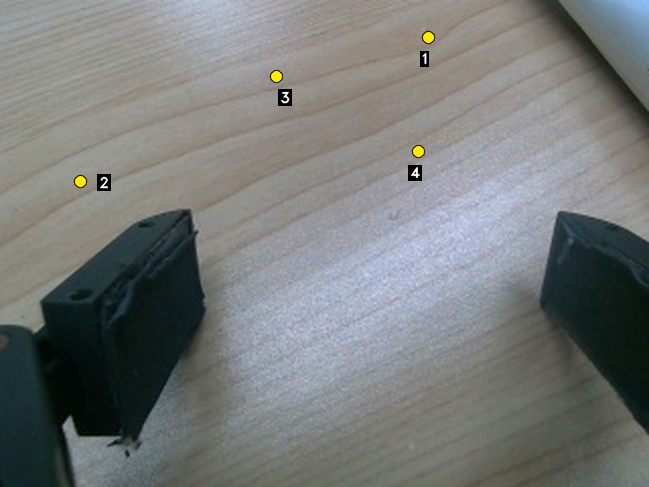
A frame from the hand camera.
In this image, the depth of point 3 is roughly 13.4 cm.
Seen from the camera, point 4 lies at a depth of 12.2 cm.
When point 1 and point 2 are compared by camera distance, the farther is point 1.
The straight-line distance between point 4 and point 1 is 4.5 cm.
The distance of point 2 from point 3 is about 6.3 cm.
